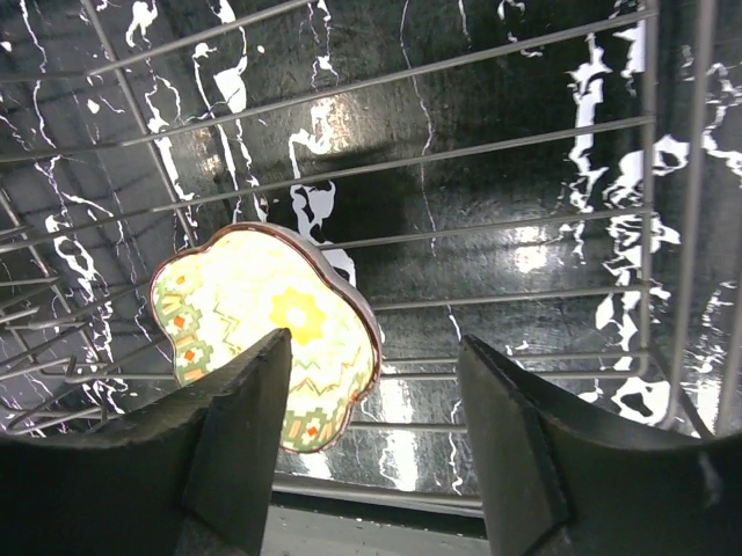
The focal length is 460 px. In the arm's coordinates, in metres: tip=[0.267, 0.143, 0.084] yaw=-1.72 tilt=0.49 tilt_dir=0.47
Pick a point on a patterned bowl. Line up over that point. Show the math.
Patterned bowl: at (259, 278)
Where the gripper would land: (380, 324)
Error right in the picture ≈ -0.065 m
Error up in the picture ≈ -0.005 m, after correcting for the viewing angle (in raw pixels, the point is above the landing spot)
Picture right, in the arm's axes = (cos(yaw), sin(yaw)) = (cos(-1.72), sin(-1.72)) = (-0.149, -0.989)
Picture up, in the arm's axes = (-sin(yaw), cos(yaw)) = (0.989, -0.149)
Move = error right × picture right + error up × picture up = -0.065 × (-0.149, -0.989) + (-0.005) × (0.989, -0.149) = (0.005, 0.065) m
Goal = tip + move = (0.267, 0.143) + (0.005, 0.065) = (0.272, 0.208) m
Distance to move = √(0.005² + 0.065²) = 0.065 m
Lined up before moving (within 0.02 m)? 0.065 ≥ 0.02, so no
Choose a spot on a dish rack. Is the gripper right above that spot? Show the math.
Dish rack: at (81, 373)
Where the gripper would land: (380, 324)
Error right in the picture ≈ -0.249 m
Error up in the picture ≈ -0.124 m
Picture right, in the arm's axes = (cos(yaw), sin(yaw)) = (cos(-1.72), sin(-1.72)) = (-0.149, -0.989)
Picture up, in the arm's axes = (-sin(yaw), cos(yaw)) = (0.989, -0.149)
Move = error right × picture right + error up × picture up = -0.249 × (-0.149, -0.989) + (-0.124) × (0.989, -0.149) = (-0.086, 0.265) m
Goal = tip + move = (0.267, 0.143) + (-0.086, 0.265) = (0.181, 0.408) m
Distance to move = √((-0.086)² + 0.265²) = 0.279 m
Lined up (within 0.02 m)? 0.279 ≥ 0.02, so no
